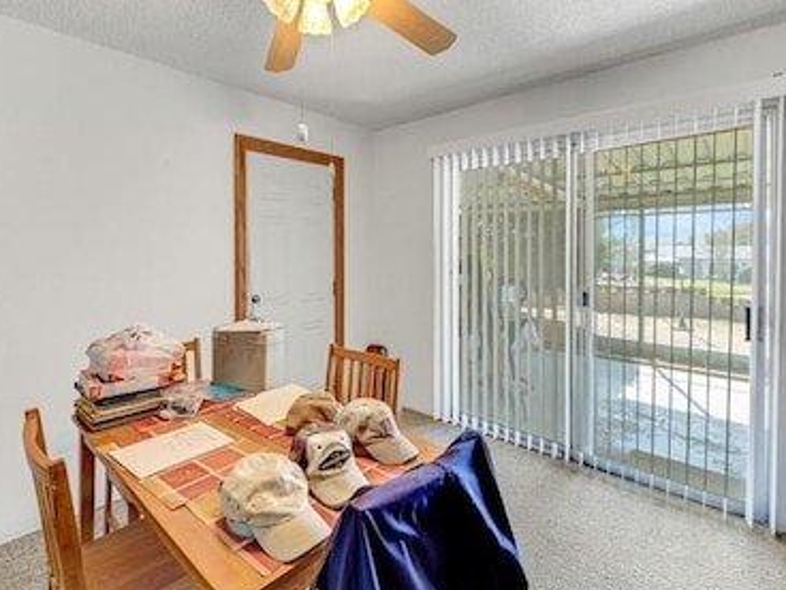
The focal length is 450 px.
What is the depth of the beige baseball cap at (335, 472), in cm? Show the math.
Edges: (310, 425), (349, 502)
Real size ≈ 19.8 cm
Size in pixels = √((349 − 310)² + (502 − 425)²) = 86 px
Distance = focal length × real size ÷ size in pixels = 450 × 19.8 ÷ 86 = 103.6 cm
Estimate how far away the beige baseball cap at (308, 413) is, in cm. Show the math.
Edges: (283, 420), (338, 402)
Real size ≈ 17.7 cm
Size in pixels = √((338 − 283)² + (420 − 402)²) = 58 px
Distance = focal length × real size ÷ size in pixels = 450 × 17.7 ÷ 58 = 137.3 cm
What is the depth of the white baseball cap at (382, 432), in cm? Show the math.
Edges: (352, 400), (404, 465)
Real size ≈ 22.8 cm
Size in pixels = √((404 − 352)² + (465 − 400)²) = 83 px
Distance = focal length × real size ÷ size in pixels = 450 × 22.8 ÷ 83 = 123.6 cm
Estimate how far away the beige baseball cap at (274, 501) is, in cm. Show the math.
Edges: (244, 457), (296, 560)
Real size ≈ 23.2 cm
Size in pixels = √((296 − 244)² + (560 − 457)²) = 115 px
Distance = focal length × real size ÷ size in pixels = 450 × 23.2 ÷ 115 = 90.8 cm
